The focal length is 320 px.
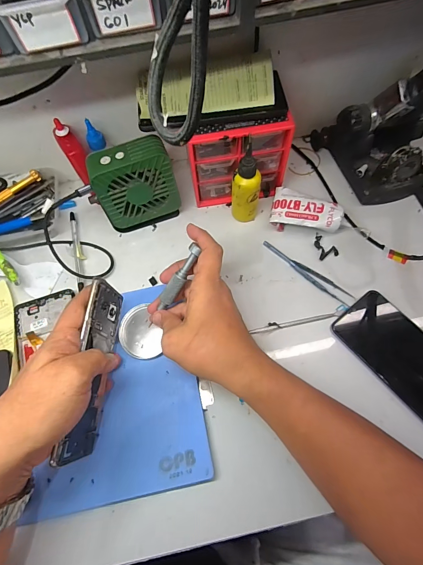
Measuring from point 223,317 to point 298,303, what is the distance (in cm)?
14.5

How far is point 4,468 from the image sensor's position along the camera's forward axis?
0.680ft

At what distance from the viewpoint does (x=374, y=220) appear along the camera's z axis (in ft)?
1.443

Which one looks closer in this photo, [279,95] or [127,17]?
[127,17]

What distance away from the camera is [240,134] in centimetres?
36.0

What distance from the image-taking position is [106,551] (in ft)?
0.999

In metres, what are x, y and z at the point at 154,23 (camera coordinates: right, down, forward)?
(-0.042, -0.191, 0.235)

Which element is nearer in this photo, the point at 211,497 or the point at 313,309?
the point at 211,497

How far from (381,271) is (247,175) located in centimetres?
21.0

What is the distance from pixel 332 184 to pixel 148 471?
1.452 feet

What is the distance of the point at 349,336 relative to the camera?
0.369 m

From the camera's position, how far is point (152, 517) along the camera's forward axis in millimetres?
316

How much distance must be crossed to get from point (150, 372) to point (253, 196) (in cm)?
24.8

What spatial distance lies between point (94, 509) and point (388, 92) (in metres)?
0.561

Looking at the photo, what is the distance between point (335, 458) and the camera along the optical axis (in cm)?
26.4

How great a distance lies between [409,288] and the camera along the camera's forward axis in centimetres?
39.9

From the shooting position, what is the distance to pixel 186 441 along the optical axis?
33.2 centimetres

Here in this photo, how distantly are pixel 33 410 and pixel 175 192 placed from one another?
0.298 metres

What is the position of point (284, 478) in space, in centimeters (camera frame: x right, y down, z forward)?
(7.2, 19.5, 31.7)

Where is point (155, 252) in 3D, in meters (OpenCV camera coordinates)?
(-0.078, -0.042, 0.445)

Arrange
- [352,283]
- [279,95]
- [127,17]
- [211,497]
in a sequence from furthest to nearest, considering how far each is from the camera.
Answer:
1. [352,283]
2. [279,95]
3. [211,497]
4. [127,17]

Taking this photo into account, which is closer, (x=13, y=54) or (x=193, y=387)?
(x=13, y=54)

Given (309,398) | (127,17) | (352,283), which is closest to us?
(127,17)
